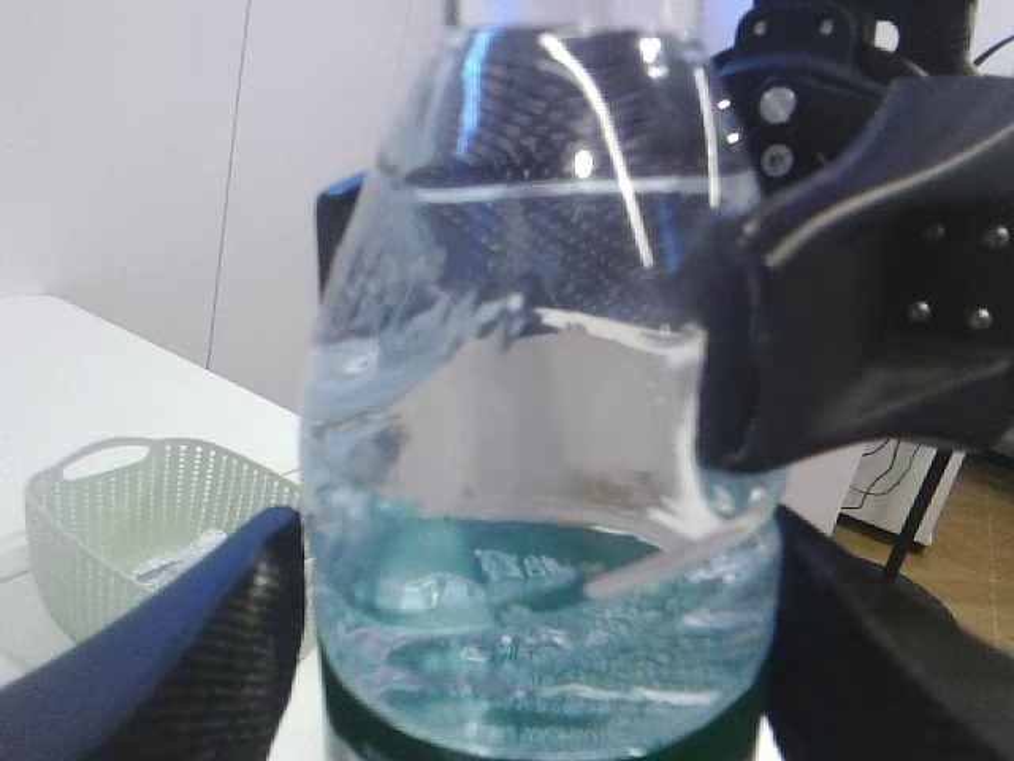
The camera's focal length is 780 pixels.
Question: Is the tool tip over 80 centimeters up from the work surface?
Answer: no

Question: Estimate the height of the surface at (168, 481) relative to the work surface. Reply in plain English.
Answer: It's 5.8 centimeters up.

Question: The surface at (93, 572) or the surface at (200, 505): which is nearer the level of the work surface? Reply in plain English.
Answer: It's the surface at (200, 505).

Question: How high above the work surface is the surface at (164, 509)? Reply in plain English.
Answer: It's 3.6 centimeters up.

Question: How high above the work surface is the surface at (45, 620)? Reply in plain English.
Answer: Its height is 0.0 centimeters.

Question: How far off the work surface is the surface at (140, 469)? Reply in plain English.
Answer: Its height is 7.1 centimeters.

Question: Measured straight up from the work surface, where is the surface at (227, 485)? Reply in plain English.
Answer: It's 6.4 centimeters up.

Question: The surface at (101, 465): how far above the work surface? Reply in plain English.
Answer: It's 7.7 centimeters up.

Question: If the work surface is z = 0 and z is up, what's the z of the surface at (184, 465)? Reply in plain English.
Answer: It's 7.1 centimeters up.

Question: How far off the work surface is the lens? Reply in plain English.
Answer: It's 40.0 centimeters up.

